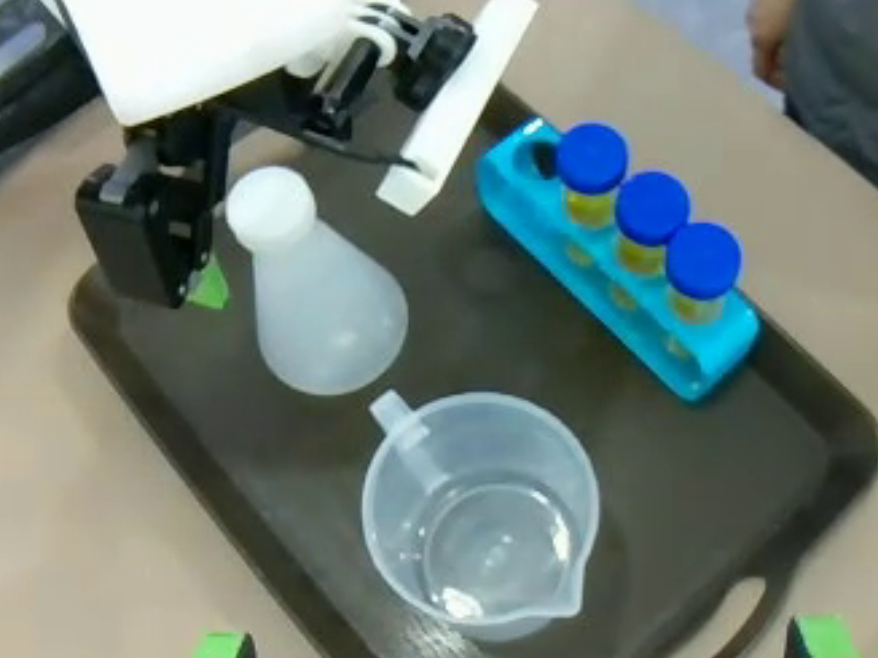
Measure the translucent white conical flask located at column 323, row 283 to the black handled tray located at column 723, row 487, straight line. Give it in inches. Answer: approximately 9.0 in
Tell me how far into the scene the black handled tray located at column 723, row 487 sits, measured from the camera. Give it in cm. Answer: approximately 49.7 cm
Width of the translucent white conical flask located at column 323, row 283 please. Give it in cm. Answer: approximately 6.1 cm
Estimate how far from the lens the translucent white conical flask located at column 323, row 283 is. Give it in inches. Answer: approximately 17.8 in
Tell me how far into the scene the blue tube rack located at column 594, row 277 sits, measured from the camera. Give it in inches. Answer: approximately 20.4 in
